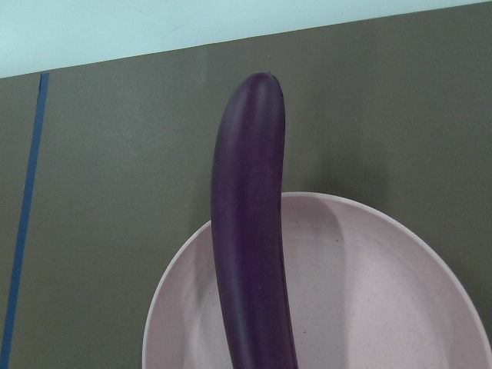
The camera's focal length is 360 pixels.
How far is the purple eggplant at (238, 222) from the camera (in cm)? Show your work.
Physical size ~ 3.8 cm
Opposite edges: (211, 224), (279, 220)
Size in pixels = sqrt((279 - 211)**2 + (224 - 220)**2) = 68 px
Depth = focal length * physical size / size in pixels = 360 * 3.8 / 68 = 20.1 cm
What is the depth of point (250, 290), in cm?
19.2
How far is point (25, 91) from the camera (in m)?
0.358
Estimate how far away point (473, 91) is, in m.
0.232
